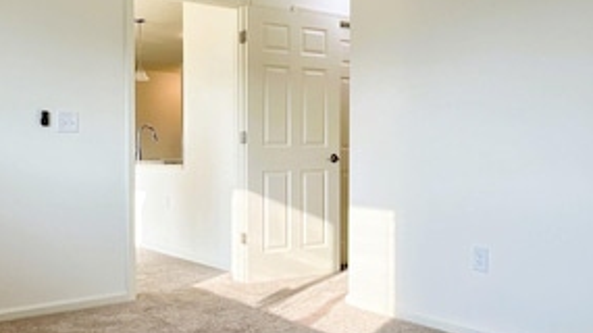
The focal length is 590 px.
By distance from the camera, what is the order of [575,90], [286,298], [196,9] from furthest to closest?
[196,9] → [286,298] → [575,90]

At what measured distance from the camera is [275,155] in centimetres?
433

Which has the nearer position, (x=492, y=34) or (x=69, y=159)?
(x=492, y=34)

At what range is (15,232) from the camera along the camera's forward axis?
3.27m

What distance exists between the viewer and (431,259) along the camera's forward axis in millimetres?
3276

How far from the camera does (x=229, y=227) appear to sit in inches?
181

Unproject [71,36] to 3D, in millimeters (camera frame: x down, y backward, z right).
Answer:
(-778, -3385, -1347)

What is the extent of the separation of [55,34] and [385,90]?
196cm

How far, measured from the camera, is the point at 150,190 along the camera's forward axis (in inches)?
218

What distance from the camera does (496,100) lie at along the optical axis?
2.93 metres

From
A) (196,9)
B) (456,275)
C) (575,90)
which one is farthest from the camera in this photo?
(196,9)

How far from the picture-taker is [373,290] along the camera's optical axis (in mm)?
3588

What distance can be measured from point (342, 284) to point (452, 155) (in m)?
1.51

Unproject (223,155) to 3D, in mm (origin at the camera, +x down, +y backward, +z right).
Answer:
(-99, -4587, -576)

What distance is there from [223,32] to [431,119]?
201 centimetres

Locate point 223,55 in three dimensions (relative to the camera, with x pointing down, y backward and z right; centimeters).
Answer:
(-88, -454, -58)

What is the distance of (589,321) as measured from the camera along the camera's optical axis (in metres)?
2.70

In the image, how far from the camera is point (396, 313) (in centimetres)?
347

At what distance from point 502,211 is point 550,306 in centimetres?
45

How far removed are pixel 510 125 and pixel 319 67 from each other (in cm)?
196

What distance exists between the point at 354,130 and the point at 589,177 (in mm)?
1348

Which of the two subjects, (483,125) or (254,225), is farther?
(254,225)
